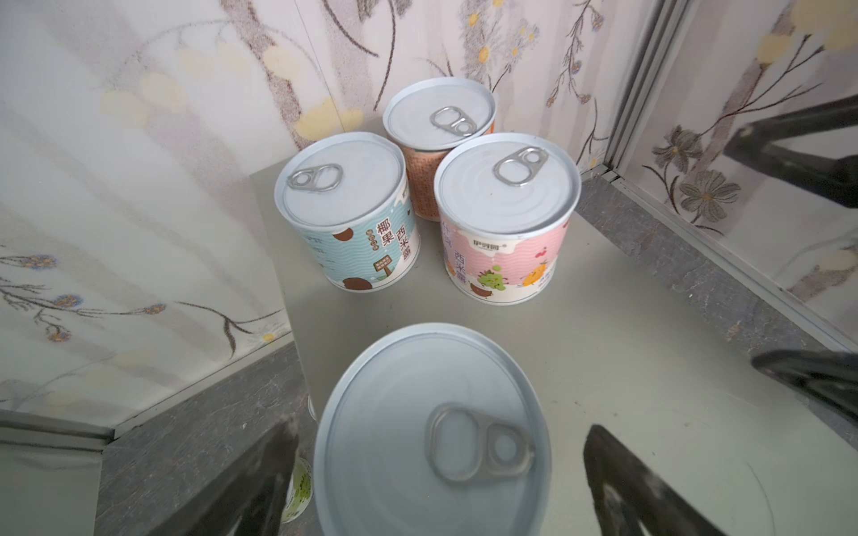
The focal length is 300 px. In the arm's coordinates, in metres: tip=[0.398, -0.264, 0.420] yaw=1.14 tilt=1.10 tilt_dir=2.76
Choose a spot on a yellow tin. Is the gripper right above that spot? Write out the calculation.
Yellow tin: at (431, 431)
Where the gripper would land: (437, 440)
Offset right in the picture ≈ -0.002 m
Offset up in the picture ≈ 0.002 m
Picture right, in the arm's axes = (cos(yaw), sin(yaw)) = (cos(1.14), sin(1.14)) = (0.418, 0.909)
Picture up, in the arm's axes = (-sin(yaw), cos(yaw)) = (-0.909, 0.418)
Move = offset right × picture right + offset up × picture up = -0.002 × (0.418, 0.909) + 0.002 × (-0.909, 0.418) = (-0.003, -0.001) m
Goal = tip + move = (0.398, -0.264) + (-0.003, -0.001) = (0.395, -0.265) m
Distance to move = √((-0.003)² + (-0.001)²) = 0.003 m
Lined up (within 0.02 m)? 0.003 < 0.02, so yes
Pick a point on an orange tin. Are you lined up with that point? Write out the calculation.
Orange tin: at (431, 139)
Where the gripper would land: (437, 440)
Offset right in the picture ≈ -0.002 m
Offset up in the picture ≈ 0.152 m
Picture right, in the arm's axes = (cos(yaw), sin(yaw)) = (cos(1.14), sin(1.14)) = (0.418, 0.909)
Picture up, in the arm's axes = (-sin(yaw), cos(yaw)) = (-0.909, 0.418)
Move = offset right × picture right + offset up × picture up = -0.002 × (0.418, 0.909) + 0.152 × (-0.909, 0.418) = (-0.139, 0.062) m
Goal = tip + move = (0.398, -0.264) + (-0.139, 0.062) = (0.259, -0.202) m
Distance to move = √((-0.139)² + 0.062²) = 0.152 m
Lined up (within 0.02 m)? 0.152 ≥ 0.02, so no
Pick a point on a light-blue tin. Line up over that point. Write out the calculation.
Light-blue tin: at (353, 222)
Where the gripper would land: (437, 440)
Offset right in the picture ≈ -0.041 m
Offset up in the picture ≈ 0.092 m
Picture right, in the arm's axes = (cos(yaw), sin(yaw)) = (cos(1.14), sin(1.14)) = (0.418, 0.909)
Picture up, in the arm's axes = (-sin(yaw), cos(yaw)) = (-0.909, 0.418)
Move = offset right × picture right + offset up × picture up = -0.041 × (0.418, 0.909) + 0.092 × (-0.909, 0.418) = (-0.101, 0.001) m
Goal = tip + move = (0.398, -0.264) + (-0.101, 0.001) = (0.297, -0.263) m
Distance to move = √((-0.101)² + 0.001²) = 0.101 m
Lined up before the move (within 0.02 m)? 0.101 ≥ 0.02, so no
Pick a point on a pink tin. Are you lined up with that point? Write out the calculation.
Pink tin: at (506, 222)
Where the gripper would land: (437, 440)
Offset right in the picture ≈ 0.034 m
Offset up in the picture ≈ 0.084 m
Picture right, in the arm's axes = (cos(yaw), sin(yaw)) = (cos(1.14), sin(1.14)) = (0.418, 0.909)
Picture up, in the arm's axes = (-sin(yaw), cos(yaw)) = (-0.909, 0.418)
Move = offset right × picture right + offset up × picture up = 0.034 × (0.418, 0.909) + 0.084 × (-0.909, 0.418) = (-0.062, 0.066) m
Goal = tip + move = (0.398, -0.264) + (-0.062, 0.066) = (0.336, -0.198) m
Distance to move = √((-0.062)² + 0.066²) = 0.091 m
Lined up (within 0.02 m)? 0.091 ≥ 0.02, so no
